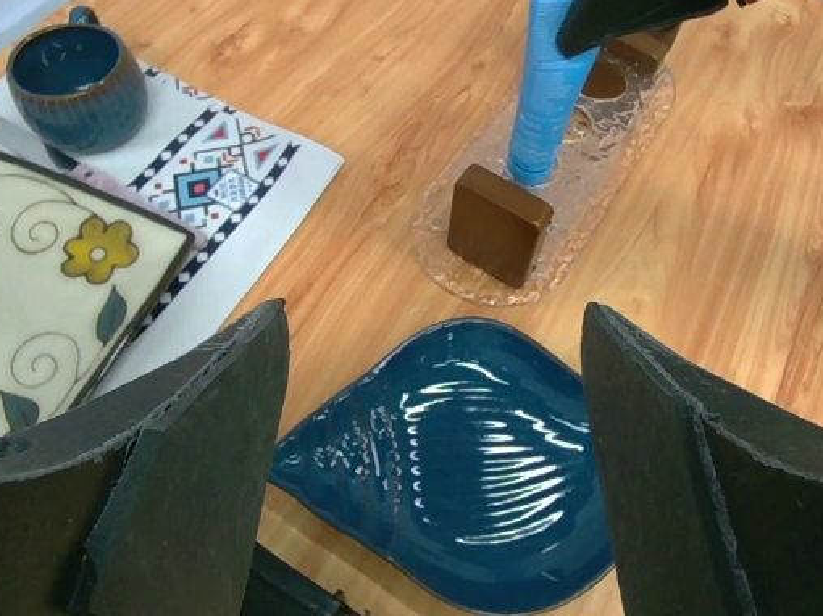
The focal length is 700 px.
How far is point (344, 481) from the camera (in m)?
0.37
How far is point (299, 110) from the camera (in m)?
0.55
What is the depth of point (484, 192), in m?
0.41
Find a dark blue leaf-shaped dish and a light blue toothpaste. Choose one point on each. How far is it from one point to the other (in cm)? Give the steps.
Dark blue leaf-shaped dish: pixel (439, 462), depth ≈ 38.6 cm
Light blue toothpaste: pixel (554, 71), depth ≈ 36.2 cm
Offset across the image ≈ 21.9 cm
Depth offset = 38.6 − 36.2 = 2.4 cm
Straight-line distance = √(offset across the image² + depth offset²) = √(21.9² + 2.4²) = 22.0 cm
